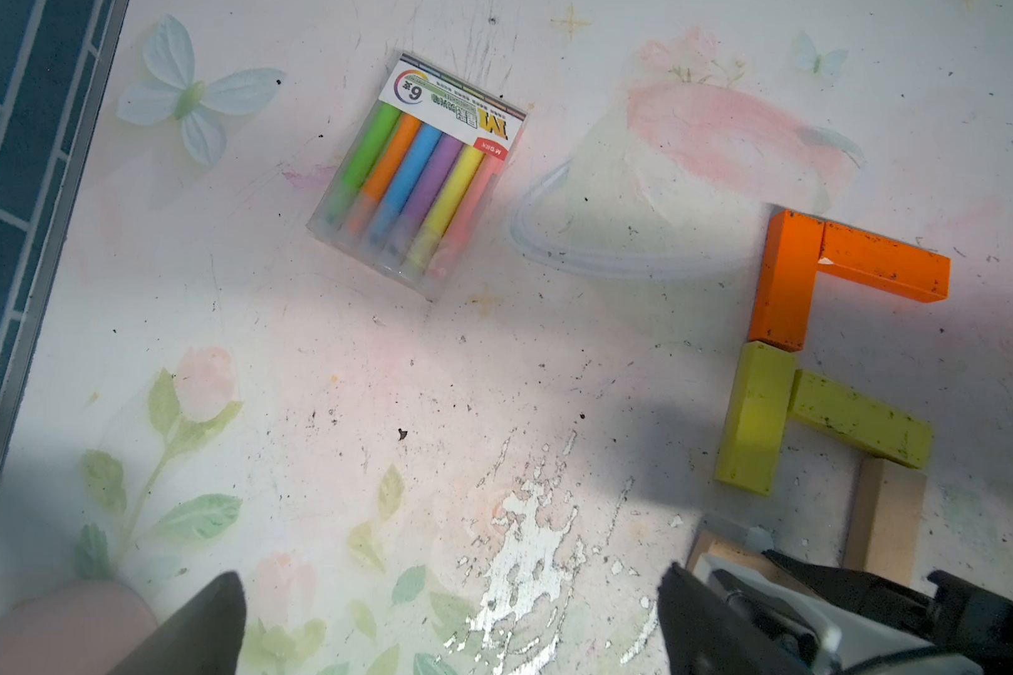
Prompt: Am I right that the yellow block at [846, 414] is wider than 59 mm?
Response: no

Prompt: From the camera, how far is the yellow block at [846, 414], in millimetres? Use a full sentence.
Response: The camera depth at the yellow block at [846, 414] is 275 mm.

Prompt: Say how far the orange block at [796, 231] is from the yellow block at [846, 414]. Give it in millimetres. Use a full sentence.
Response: The 3D distance between the orange block at [796, 231] and the yellow block at [846, 414] comes to 119 mm.

